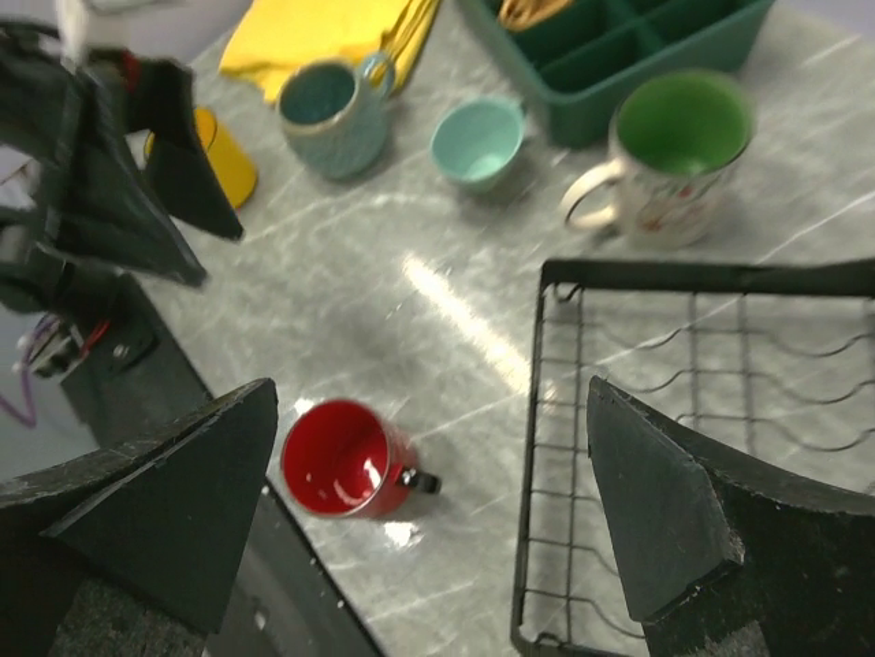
<question>from the fingertips to the red mug, what's the x, y, z offset in cm? axes are x right, y down, z forward.</question>
<answer>[-7.9, 10.3, 31.4]</answer>
<question>Using the camera's axis convention (x right, y down, z forward), give the vector in cm that goes from the gripper's fingertips to the small teal cup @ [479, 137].</question>
<answer>[3.7, -20.9, 39.6]</answer>
